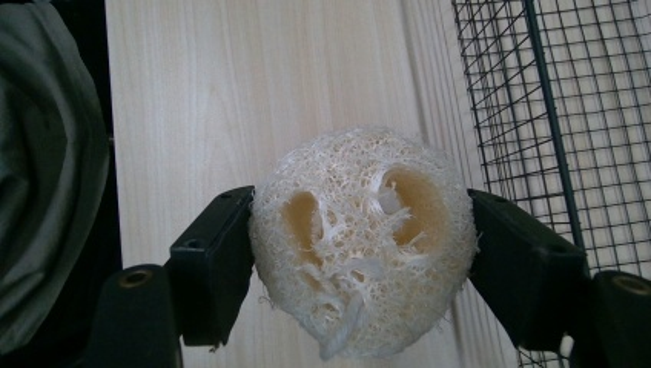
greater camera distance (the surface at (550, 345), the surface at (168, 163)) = the surface at (168, 163)
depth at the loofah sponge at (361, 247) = 7.8 centimeters
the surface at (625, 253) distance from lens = 22.0 centimeters
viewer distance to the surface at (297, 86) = 23.2 centimeters
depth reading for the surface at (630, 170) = 22.7 centimeters
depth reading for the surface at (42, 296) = 27.5 centimeters
